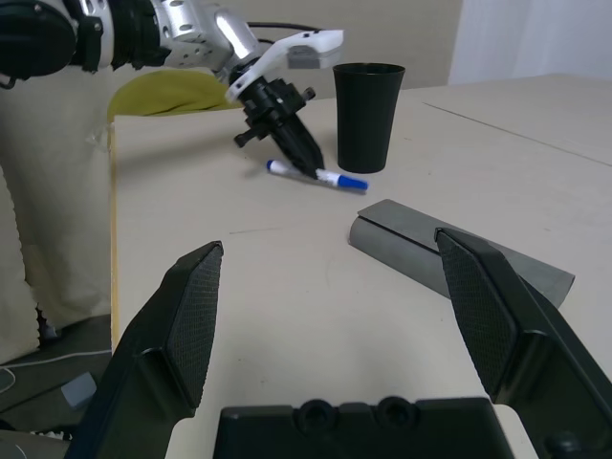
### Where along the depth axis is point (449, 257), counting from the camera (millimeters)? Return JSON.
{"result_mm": 115}

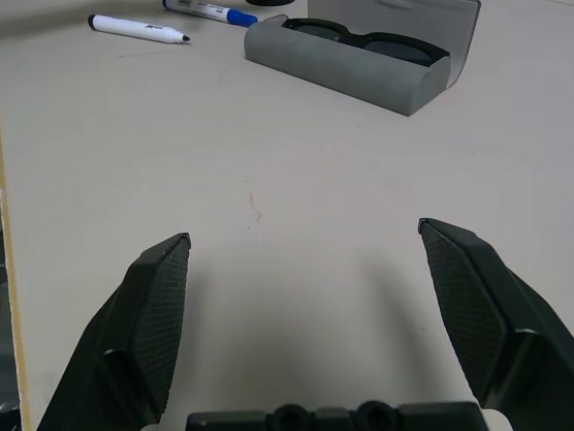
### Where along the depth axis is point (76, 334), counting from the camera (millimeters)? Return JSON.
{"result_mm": 140}

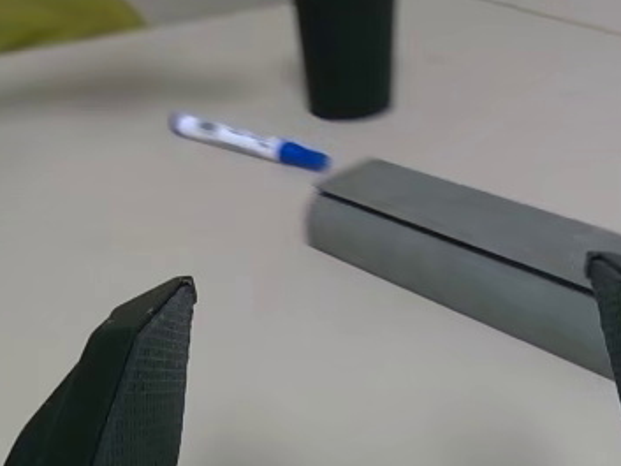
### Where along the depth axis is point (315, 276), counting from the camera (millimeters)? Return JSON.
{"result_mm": 294}

